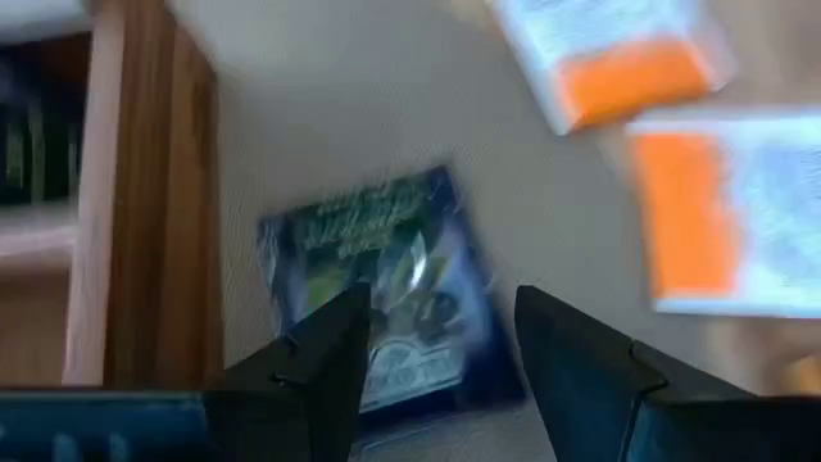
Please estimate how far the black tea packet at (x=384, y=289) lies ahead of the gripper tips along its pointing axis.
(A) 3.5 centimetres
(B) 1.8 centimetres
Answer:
(B)
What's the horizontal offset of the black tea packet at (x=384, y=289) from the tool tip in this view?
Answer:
left 1.9 centimetres
